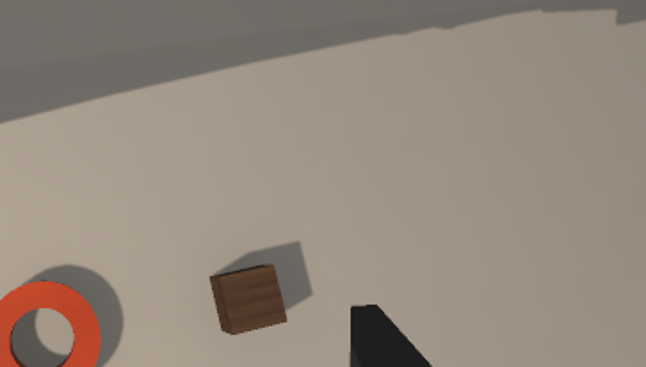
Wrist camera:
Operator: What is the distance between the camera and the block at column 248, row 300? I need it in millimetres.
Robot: ~411 millimeters.
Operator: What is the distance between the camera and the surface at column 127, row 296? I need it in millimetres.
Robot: ~420 millimeters.
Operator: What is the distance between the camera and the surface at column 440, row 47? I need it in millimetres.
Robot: ~493 millimeters.
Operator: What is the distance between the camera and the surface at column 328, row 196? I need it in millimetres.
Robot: ~461 millimeters.
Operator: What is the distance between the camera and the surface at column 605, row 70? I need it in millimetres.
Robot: ~525 millimeters.
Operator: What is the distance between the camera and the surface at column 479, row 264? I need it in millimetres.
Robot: ~485 millimeters.
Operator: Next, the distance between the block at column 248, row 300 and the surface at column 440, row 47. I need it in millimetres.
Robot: ~194 millimeters.
